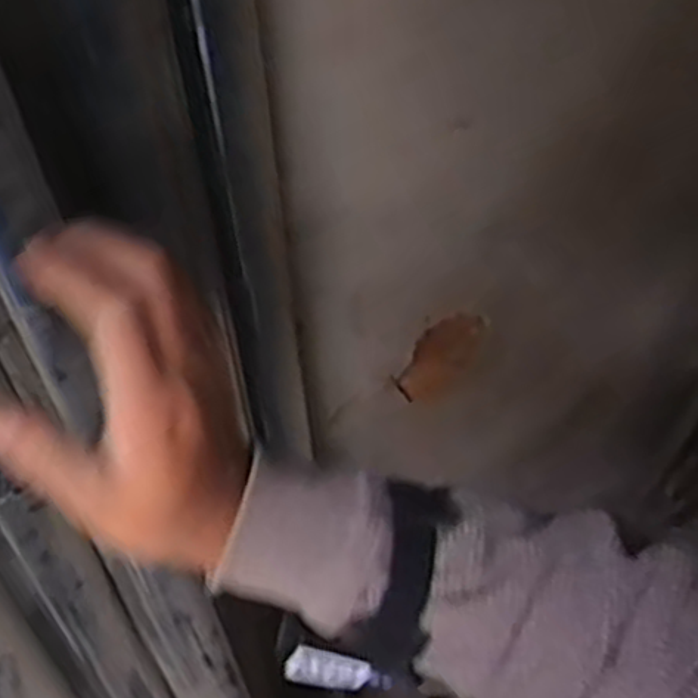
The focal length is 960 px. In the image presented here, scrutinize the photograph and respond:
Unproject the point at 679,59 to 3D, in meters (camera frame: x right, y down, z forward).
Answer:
(0.421, -0.371, 1.240)

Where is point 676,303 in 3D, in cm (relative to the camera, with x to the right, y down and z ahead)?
(57.6, -8.6, 176.6)

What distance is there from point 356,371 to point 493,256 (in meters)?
0.32

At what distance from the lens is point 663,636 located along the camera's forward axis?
0.43 metres

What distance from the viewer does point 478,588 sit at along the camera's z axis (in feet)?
1.43

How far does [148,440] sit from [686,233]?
4.659 feet

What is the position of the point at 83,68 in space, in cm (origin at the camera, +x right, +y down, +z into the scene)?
(-14.4, -15.2, 49.7)

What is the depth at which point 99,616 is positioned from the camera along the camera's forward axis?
655mm

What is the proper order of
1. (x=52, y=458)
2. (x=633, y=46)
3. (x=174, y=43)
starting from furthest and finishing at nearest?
(x=633, y=46) → (x=174, y=43) → (x=52, y=458)

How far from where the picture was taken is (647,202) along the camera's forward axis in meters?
1.55

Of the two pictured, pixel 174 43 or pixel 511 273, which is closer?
pixel 174 43

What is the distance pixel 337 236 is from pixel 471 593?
45.0 cm

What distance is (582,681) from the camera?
0.44 metres

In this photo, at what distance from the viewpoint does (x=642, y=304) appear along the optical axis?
69.25 inches

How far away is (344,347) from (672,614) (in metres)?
0.56

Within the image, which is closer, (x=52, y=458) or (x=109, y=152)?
(x=52, y=458)

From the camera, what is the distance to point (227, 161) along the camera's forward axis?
61.5cm

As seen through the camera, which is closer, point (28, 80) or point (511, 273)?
point (28, 80)

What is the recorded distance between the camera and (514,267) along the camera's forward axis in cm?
127.8

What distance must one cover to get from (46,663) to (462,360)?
668 mm

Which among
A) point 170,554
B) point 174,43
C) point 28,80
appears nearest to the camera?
point 170,554

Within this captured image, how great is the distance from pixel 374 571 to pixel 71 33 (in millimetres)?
308

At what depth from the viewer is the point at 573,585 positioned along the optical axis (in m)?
0.44
